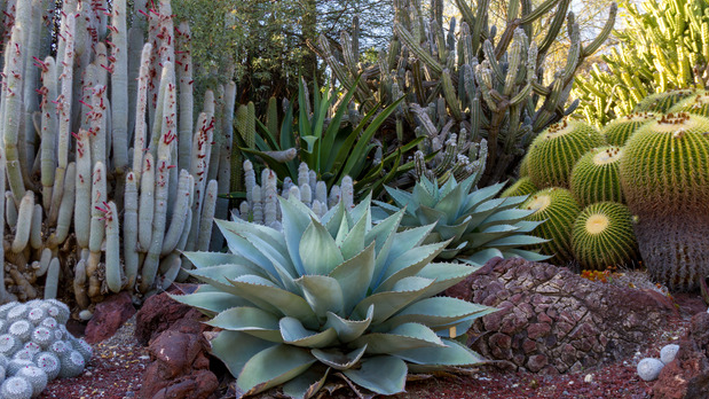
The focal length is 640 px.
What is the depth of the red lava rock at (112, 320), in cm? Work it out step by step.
Opposite edges: (84, 339), (130, 295)
Real size ≈ 36.0 cm
Apparent size = √((130 - 84)² + (339 - 295)²) = 64 px
Depth = focal length · real size / apparent size = 640 · 36.0 / 64 = 360.0 cm
